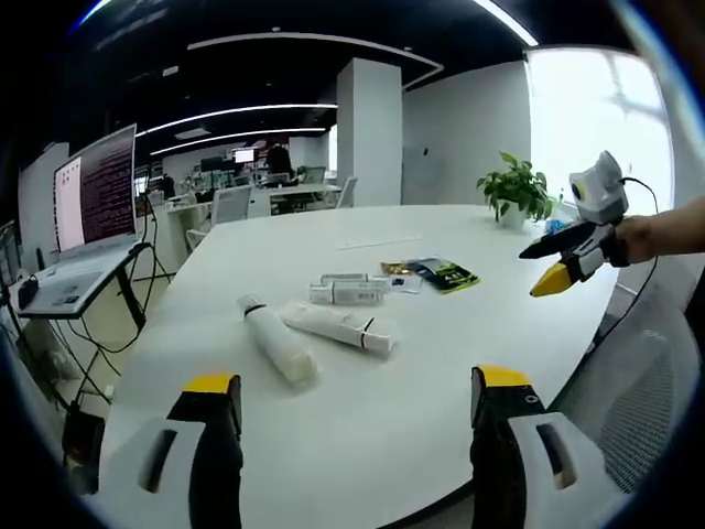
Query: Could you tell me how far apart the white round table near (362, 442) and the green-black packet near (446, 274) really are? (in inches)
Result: approximately 15.3 inches
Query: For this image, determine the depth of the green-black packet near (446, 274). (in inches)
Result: approximately 18.8 inches
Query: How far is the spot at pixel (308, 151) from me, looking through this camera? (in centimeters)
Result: approximately 596.4 centimeters
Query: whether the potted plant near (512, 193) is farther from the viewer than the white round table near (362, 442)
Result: yes
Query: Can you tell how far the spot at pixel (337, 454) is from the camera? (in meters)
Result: approximately 0.156 meters
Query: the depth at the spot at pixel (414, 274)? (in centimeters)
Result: approximately 47.9 centimeters
